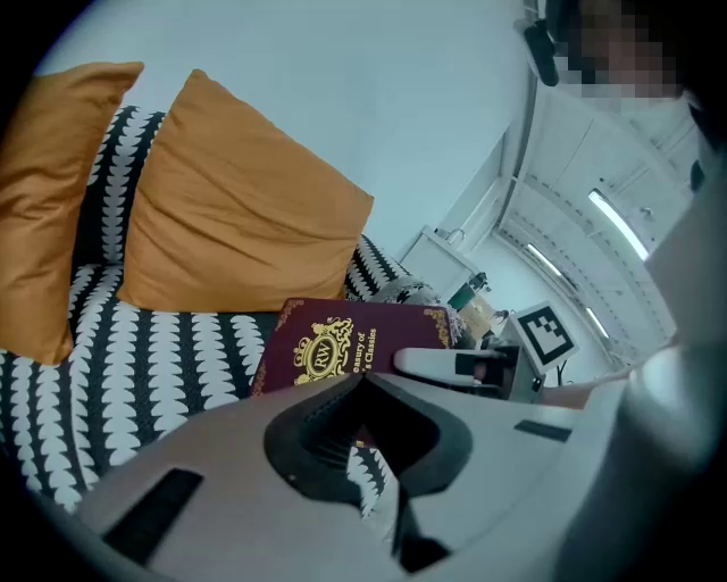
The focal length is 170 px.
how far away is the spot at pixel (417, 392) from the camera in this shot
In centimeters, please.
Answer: 7.6 cm
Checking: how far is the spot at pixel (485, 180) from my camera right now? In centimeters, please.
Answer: 188.6 cm
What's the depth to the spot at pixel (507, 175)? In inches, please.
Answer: 79.0 in
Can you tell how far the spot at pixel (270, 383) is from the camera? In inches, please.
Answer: 6.1 in
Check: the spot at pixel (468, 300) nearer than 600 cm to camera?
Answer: yes
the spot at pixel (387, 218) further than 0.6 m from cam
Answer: yes
